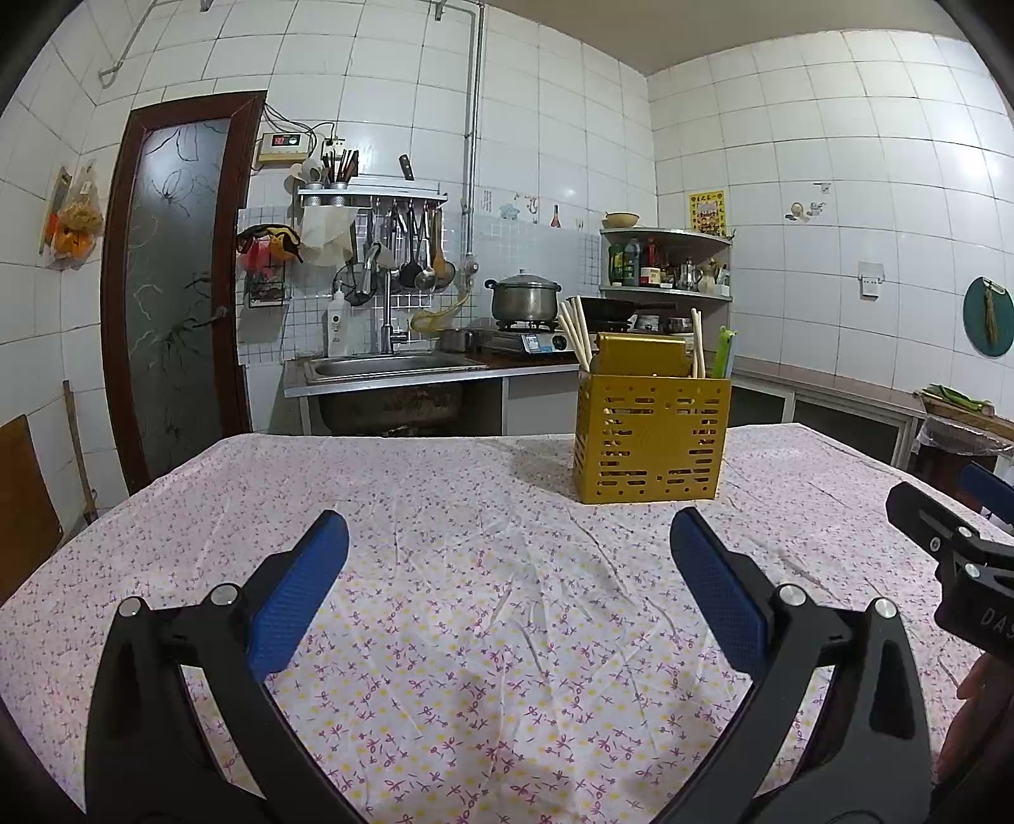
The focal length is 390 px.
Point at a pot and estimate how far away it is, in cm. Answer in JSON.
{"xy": [522, 298], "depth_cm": 135.9}
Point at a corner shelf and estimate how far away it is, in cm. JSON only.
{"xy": [667, 261], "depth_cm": 195.6}
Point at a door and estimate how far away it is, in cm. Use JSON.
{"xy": [179, 284], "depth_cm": 102.2}
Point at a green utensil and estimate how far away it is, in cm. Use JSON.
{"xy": [724, 353], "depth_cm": 35.3}
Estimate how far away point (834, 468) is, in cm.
41.2
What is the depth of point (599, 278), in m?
2.042
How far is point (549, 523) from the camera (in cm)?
33.7
